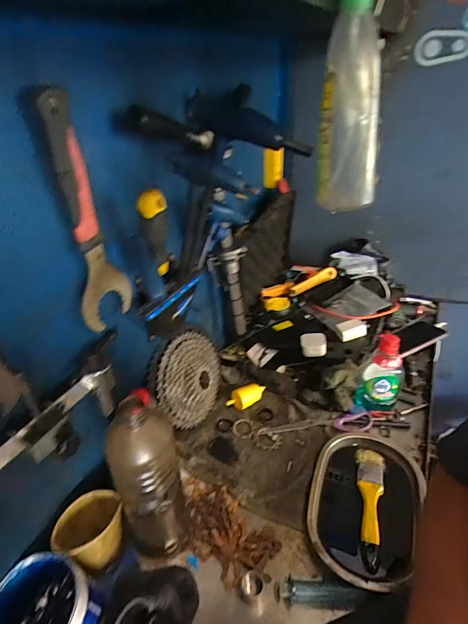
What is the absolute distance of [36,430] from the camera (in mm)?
355

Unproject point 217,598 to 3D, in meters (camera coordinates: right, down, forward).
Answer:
(-0.022, 0.363, 0.448)

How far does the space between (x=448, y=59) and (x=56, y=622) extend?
1076 millimetres

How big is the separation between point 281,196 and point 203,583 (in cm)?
74.1

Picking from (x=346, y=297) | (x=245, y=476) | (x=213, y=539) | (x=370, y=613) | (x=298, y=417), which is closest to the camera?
(x=370, y=613)

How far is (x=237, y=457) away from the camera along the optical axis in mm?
596

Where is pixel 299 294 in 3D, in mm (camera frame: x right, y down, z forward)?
(165, -44, 893)

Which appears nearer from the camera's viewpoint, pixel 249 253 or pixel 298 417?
pixel 298 417

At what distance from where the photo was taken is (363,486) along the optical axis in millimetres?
538

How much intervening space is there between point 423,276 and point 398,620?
74.7cm

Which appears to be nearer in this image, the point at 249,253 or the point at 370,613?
the point at 370,613

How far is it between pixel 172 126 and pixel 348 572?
1.910ft

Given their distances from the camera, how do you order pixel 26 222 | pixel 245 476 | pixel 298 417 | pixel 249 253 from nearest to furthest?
1. pixel 26 222
2. pixel 245 476
3. pixel 298 417
4. pixel 249 253

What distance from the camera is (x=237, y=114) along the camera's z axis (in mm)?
407

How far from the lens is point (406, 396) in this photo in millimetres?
690

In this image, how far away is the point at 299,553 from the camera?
489mm

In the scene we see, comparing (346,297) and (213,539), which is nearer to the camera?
(213,539)

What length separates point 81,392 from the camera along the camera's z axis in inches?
16.13

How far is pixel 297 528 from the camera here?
0.51 m

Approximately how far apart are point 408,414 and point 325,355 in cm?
18.2

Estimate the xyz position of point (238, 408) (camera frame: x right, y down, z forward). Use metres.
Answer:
(0.010, 0.185, 0.680)

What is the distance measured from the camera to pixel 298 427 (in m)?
0.64

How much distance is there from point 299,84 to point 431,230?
1.520ft
